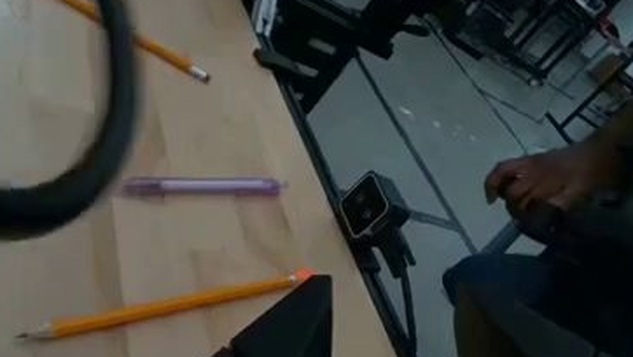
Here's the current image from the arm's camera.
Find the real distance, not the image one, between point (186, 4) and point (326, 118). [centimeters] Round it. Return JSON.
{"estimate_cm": 204}
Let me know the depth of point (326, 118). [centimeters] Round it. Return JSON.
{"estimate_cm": 268}
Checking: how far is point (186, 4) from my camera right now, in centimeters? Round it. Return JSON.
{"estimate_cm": 65}
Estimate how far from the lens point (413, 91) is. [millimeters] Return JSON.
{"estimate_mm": 3727}
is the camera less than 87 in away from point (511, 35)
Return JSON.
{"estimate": false}
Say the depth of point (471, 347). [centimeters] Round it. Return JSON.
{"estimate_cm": 9}
